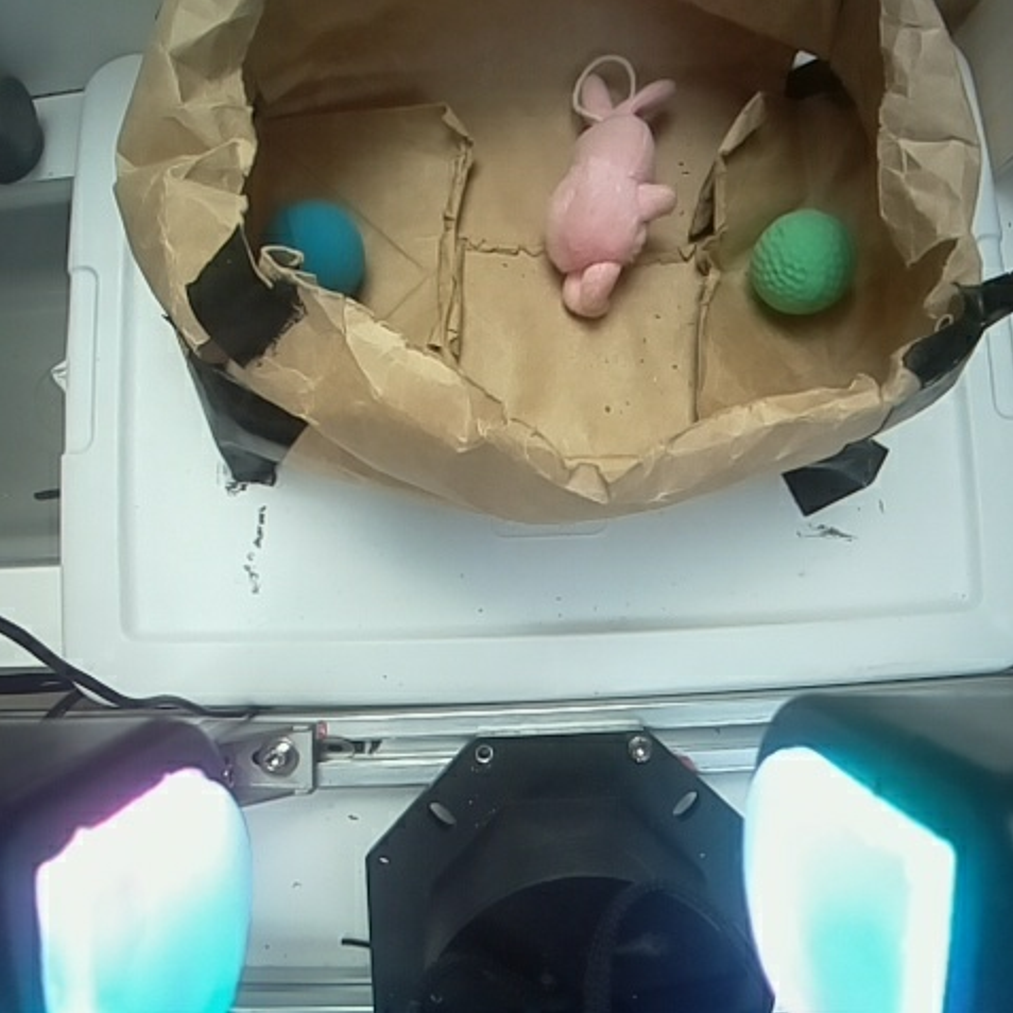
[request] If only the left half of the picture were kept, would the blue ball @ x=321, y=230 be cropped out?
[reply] no
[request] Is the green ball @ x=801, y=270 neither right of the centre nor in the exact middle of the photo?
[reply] no
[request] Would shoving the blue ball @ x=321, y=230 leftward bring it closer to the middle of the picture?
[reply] no
